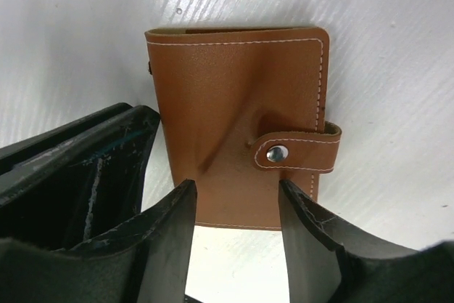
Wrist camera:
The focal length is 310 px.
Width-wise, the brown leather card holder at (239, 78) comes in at 73 millimetres.
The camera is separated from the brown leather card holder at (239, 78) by 127 millimetres.
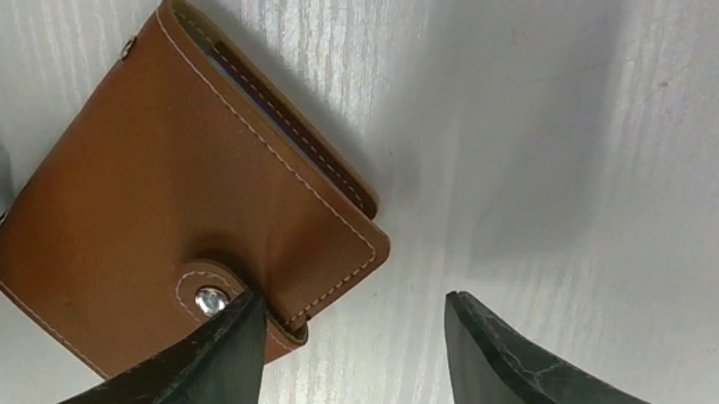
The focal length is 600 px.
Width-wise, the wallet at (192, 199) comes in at 82 millimetres.
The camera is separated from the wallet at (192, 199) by 151 millimetres.
